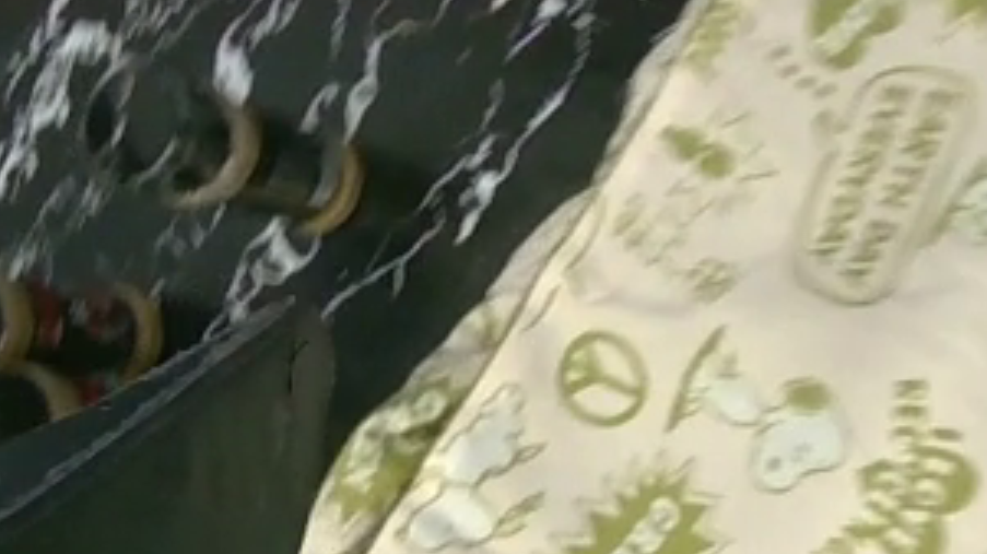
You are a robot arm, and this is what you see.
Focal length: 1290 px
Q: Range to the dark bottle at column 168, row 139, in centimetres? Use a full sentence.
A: Relative to the camera, the dark bottle at column 168, row 139 sits at a depth of 38.6 cm.
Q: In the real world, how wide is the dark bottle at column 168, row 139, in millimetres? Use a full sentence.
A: Side to side, the width of the dark bottle at column 168, row 139 is about 36 mm.
